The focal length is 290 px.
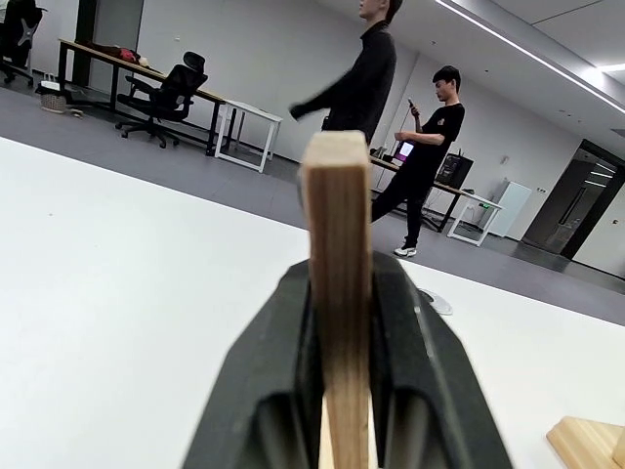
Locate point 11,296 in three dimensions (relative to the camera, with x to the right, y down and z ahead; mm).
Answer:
(-226, 34, 209)

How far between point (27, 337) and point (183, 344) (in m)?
0.09

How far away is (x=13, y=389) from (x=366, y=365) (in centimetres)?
20.3

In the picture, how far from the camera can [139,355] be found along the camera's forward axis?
20.4cm

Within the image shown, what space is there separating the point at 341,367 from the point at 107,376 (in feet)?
0.60

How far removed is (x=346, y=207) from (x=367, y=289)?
0.065ft

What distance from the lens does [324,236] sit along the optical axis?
6.3cm

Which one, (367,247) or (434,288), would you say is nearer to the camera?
(367,247)

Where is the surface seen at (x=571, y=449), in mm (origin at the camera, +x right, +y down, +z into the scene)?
(216, 177, 256)

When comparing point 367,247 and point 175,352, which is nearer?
point 367,247

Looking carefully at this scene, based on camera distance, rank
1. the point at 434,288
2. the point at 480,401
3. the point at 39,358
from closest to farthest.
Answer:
the point at 480,401 → the point at 39,358 → the point at 434,288

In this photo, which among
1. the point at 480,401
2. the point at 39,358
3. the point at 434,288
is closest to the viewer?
the point at 480,401

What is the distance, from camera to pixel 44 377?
0.17 m

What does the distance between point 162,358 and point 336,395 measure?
0.18m

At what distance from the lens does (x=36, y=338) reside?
0.19 meters

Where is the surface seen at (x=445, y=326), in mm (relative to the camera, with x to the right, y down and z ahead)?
(25, 16, 62)

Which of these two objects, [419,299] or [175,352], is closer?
[419,299]

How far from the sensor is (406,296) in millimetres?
67

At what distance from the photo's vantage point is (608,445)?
25.5cm

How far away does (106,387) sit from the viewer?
0.582ft

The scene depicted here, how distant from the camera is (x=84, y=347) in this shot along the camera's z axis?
7.71 inches

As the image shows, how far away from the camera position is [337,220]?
6.2 cm

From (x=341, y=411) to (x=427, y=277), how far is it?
1.731 ft
